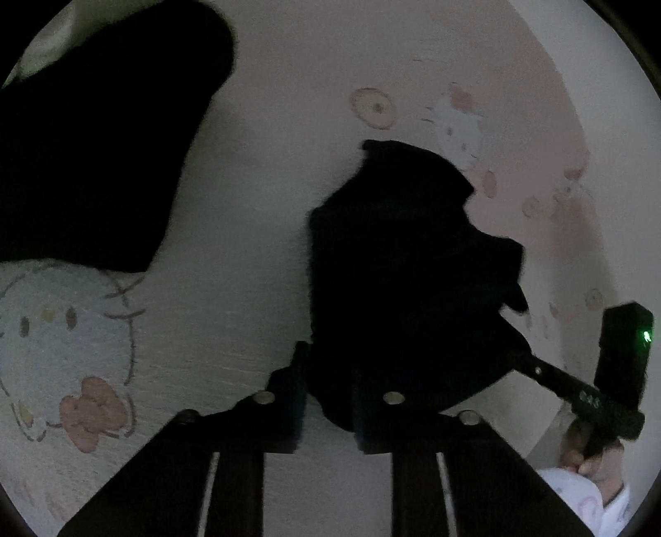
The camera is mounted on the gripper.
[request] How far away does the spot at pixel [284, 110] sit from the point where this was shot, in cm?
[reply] 21.8 cm
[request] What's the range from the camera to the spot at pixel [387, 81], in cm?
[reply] 25.2 cm
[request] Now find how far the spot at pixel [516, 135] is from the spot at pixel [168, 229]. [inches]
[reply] 25.2 in
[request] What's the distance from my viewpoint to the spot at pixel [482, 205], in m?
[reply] 0.450 m
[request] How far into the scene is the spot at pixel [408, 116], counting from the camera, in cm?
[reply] 28.9 cm
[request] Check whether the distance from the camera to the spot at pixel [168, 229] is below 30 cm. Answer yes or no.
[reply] yes
